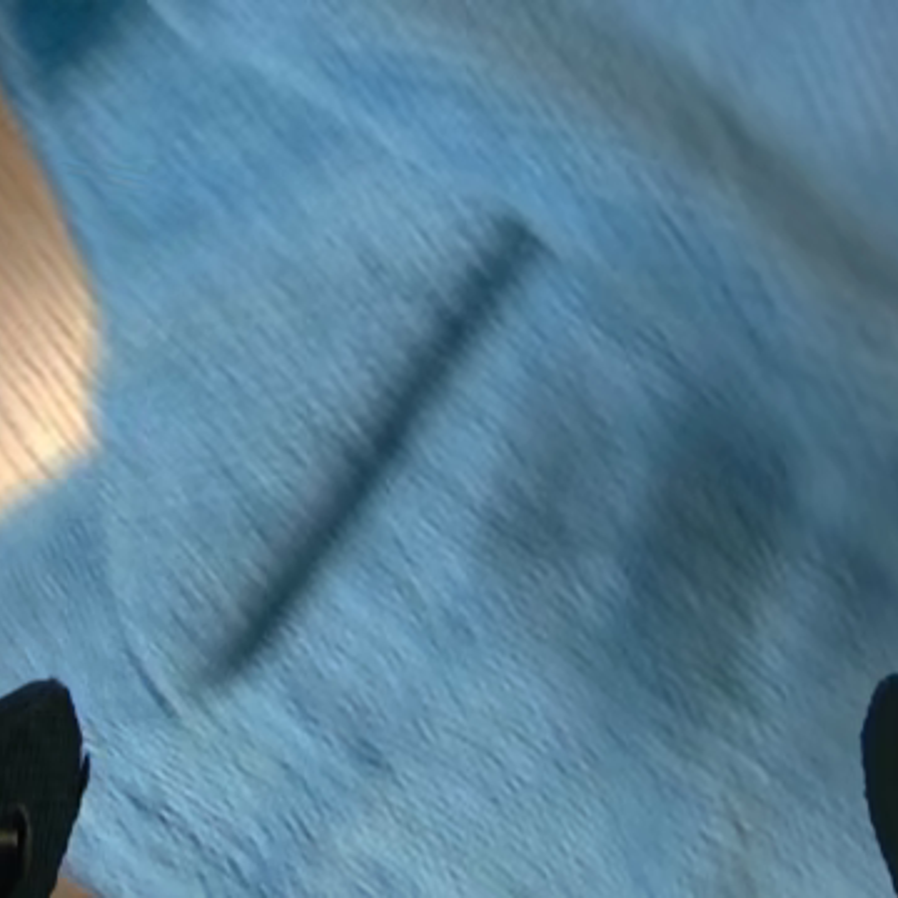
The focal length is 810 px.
The separation between the fingertips and the cloth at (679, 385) measures 0.091m.
